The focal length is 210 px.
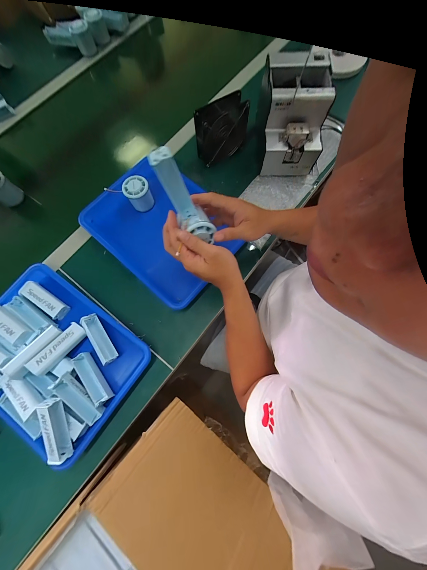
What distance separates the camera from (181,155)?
526 mm

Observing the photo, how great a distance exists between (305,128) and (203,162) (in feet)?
0.773

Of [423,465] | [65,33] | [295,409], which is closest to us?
[423,465]

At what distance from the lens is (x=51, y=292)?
0.449m

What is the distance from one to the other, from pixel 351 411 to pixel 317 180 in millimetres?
535

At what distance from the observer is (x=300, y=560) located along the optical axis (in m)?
0.275

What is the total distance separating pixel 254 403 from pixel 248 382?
55mm

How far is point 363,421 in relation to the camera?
159 mm

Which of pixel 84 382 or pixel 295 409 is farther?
pixel 84 382

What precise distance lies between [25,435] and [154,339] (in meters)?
0.271

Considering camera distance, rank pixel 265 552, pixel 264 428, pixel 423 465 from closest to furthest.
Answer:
pixel 423 465 → pixel 264 428 → pixel 265 552

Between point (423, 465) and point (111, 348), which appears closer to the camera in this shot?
point (423, 465)

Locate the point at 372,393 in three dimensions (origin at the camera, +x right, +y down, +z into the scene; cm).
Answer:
(12.7, 8.7, 16.6)

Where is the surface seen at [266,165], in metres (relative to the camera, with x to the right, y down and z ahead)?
(0.125, -0.279, 0.487)

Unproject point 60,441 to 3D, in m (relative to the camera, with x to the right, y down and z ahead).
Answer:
(-0.272, 0.279, 0.371)

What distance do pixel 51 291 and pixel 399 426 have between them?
0.576m

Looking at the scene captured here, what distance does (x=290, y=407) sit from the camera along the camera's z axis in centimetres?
22.5

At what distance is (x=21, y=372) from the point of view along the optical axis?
1.212 feet

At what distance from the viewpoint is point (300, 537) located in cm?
28.8

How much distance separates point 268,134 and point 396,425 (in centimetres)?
52.9

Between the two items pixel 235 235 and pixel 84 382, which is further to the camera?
pixel 84 382

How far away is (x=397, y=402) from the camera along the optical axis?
15.5 cm

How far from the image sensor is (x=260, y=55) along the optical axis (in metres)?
0.677
